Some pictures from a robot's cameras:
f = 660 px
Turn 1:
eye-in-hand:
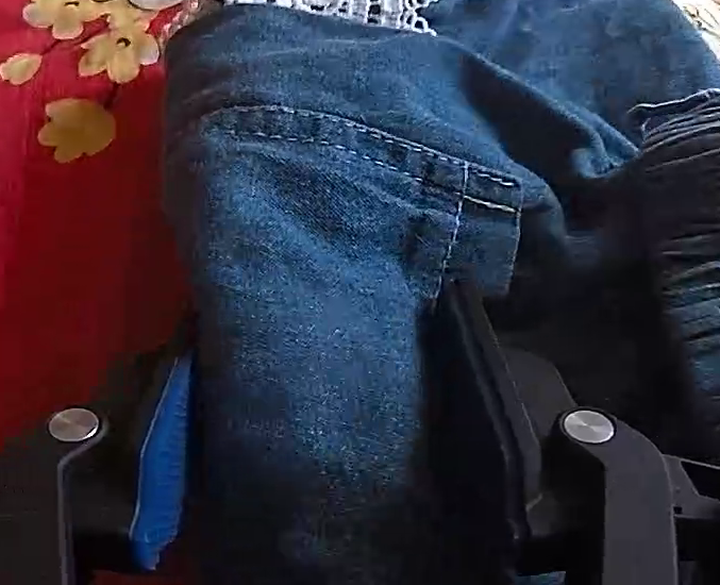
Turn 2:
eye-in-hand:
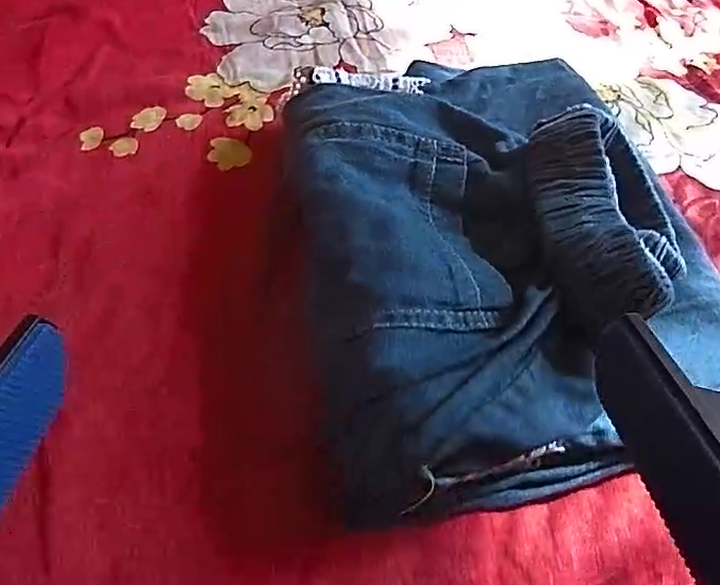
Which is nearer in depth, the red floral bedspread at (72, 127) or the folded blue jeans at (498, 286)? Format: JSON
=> {"estimate": "folded blue jeans"}
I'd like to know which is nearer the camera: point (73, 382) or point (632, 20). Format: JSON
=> {"estimate": "point (73, 382)"}
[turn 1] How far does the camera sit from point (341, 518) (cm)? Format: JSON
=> {"estimate_cm": 9.1}
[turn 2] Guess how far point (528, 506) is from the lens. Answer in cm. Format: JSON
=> {"estimate_cm": 22.8}
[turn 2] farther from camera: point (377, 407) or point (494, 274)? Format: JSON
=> {"estimate": "point (494, 274)"}
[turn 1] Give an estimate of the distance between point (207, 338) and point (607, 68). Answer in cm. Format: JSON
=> {"estimate_cm": 13.8}
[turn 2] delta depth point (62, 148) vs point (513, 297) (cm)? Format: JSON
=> {"estimate_cm": 8.8}
